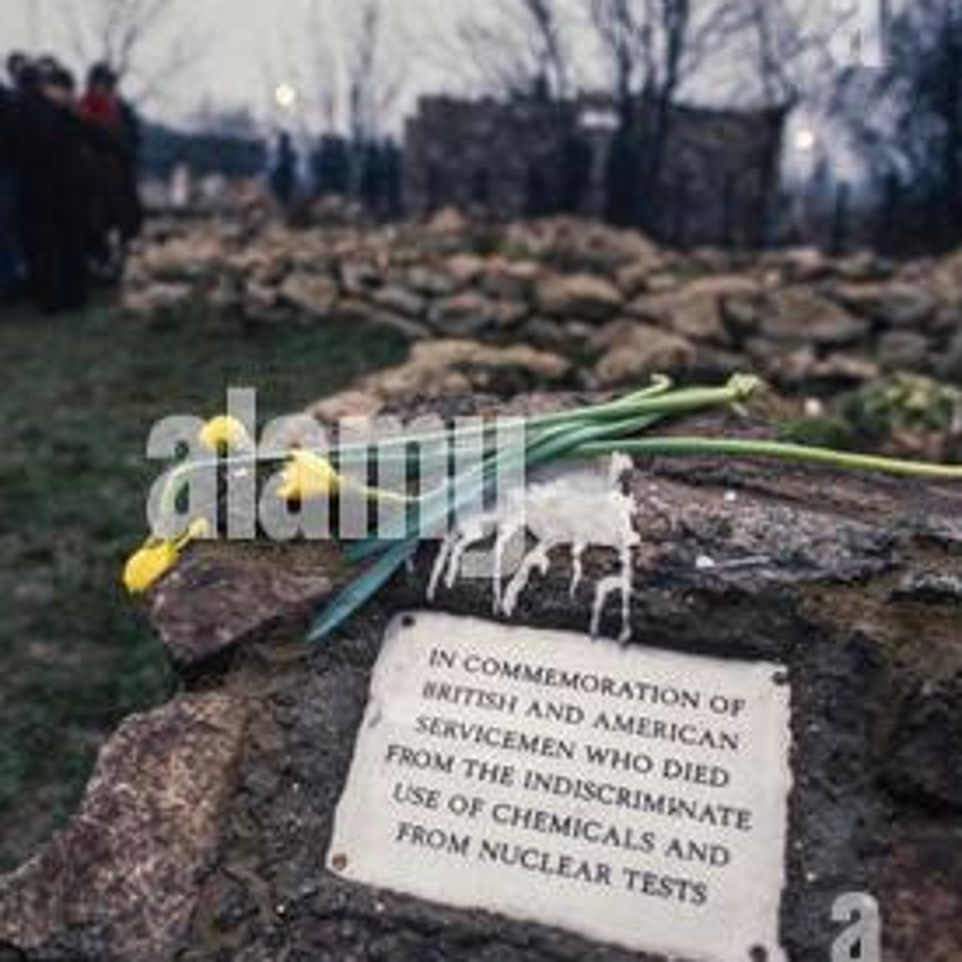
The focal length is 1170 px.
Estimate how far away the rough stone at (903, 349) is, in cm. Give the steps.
Edges: (876, 349), (930, 349)
Real size ≈ 30.3 cm
Size in the image = 930 - 876 = 54 px
Distance from the camera = focal length · real size / size in the image = 1170 · 30.3 / 54 = 656.5 cm
